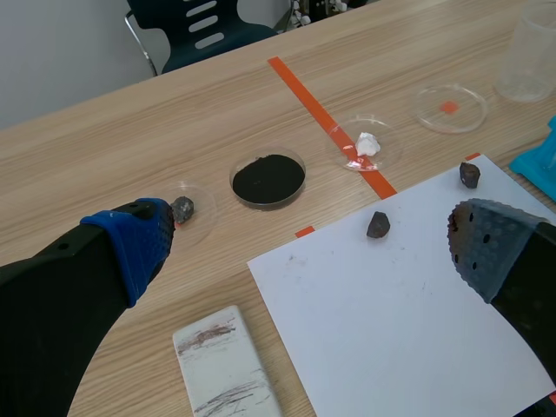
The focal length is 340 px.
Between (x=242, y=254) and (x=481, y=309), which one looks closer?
(x=481, y=309)

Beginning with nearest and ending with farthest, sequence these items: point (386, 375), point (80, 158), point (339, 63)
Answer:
point (386, 375)
point (80, 158)
point (339, 63)

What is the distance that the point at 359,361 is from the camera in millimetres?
277

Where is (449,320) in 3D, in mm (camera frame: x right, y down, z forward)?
(144, 90, 289)

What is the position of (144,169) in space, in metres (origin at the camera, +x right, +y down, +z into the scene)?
(-0.174, -0.058, 0.435)

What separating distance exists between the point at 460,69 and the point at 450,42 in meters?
0.073

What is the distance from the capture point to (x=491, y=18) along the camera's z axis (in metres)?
0.553

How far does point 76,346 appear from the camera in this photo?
0.239 feet

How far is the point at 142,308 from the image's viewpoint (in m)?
0.325

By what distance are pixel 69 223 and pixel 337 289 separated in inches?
12.43

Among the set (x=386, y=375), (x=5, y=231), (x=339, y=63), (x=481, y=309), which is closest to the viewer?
(x=386, y=375)

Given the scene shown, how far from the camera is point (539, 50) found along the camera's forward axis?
0.388m

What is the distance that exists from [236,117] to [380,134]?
0.195 metres

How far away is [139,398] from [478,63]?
0.585m

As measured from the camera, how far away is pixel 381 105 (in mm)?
459

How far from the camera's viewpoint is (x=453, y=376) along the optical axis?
264mm

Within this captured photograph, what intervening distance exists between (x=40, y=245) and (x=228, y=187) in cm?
22.2

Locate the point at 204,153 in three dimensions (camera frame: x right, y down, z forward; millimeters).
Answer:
(-99, -79, 441)

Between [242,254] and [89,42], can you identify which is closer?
[242,254]

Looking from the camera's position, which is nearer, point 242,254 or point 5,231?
point 242,254

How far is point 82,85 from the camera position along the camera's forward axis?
3.514 ft

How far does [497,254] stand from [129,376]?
30.3 cm

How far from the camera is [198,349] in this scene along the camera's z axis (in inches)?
11.18
